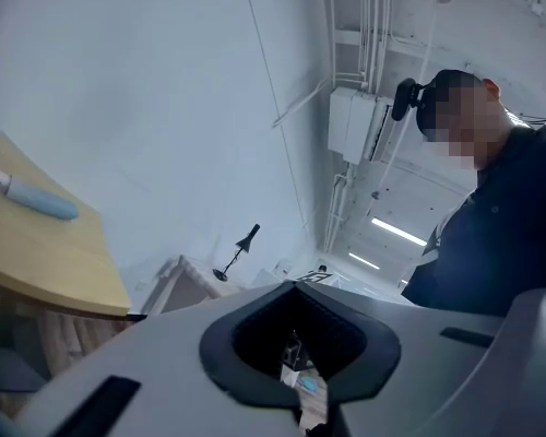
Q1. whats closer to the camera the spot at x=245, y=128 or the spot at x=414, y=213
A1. The spot at x=245, y=128 is nearer the lens.

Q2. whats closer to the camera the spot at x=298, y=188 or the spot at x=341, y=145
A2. The spot at x=341, y=145 is nearer the lens.

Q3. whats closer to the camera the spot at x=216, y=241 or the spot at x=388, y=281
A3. The spot at x=216, y=241 is nearer the lens.

